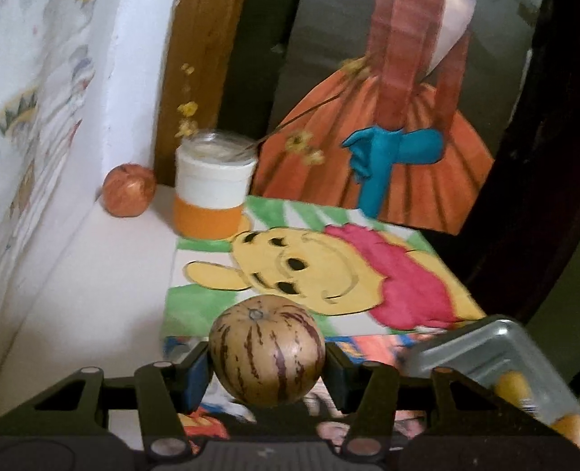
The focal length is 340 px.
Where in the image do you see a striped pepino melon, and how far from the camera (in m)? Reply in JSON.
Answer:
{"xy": [267, 352], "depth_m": 0.113}

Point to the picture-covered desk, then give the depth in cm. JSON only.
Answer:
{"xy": [93, 273], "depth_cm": 26.5}

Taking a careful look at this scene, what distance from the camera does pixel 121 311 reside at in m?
0.240

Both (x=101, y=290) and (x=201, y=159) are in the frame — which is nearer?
(x=101, y=290)

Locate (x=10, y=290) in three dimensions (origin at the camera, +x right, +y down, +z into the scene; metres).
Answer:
(-0.206, 0.035, 0.180)

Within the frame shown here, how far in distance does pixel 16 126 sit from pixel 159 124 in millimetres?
271

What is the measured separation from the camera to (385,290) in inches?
14.47

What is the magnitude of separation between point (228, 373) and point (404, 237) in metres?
0.449

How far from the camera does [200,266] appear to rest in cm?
32.1

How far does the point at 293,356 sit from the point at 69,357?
0.577 ft

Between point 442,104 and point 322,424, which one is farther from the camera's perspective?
point 442,104

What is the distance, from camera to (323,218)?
1.518 feet

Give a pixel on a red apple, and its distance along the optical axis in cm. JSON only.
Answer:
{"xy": [129, 190], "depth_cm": 33.4}

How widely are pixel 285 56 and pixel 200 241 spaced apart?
408mm

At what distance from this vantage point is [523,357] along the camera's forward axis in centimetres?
29.7

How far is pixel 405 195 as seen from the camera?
0.770 meters

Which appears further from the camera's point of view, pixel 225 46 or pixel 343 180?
pixel 343 180

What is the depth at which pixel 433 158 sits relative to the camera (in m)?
0.731

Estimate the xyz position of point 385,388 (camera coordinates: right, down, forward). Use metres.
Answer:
(0.027, 0.041, 0.083)

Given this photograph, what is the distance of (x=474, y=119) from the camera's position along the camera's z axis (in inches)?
27.29
